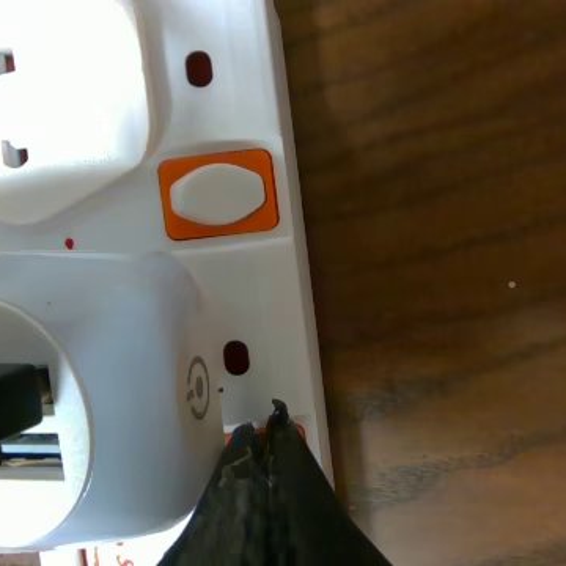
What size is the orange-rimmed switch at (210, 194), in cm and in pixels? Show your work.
Actual size: about 2.1 cm
Opposite edges: (163, 200), (274, 188)
Size in pixels = sqrt((274 - 163)^2 + (200 - 188)^2) = 112 px
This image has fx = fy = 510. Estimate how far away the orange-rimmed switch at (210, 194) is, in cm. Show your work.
Depth = focal length * actual size / size in pixels = 510 * 2.1 / 112 = 9.6 cm
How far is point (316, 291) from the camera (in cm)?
11.7
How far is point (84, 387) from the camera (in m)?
0.068
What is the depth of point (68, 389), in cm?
6.8
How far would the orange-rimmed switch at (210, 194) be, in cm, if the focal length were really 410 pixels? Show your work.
Depth = focal length * actual size / size in pixels = 410 * 2.1 / 112 = 7.7 cm
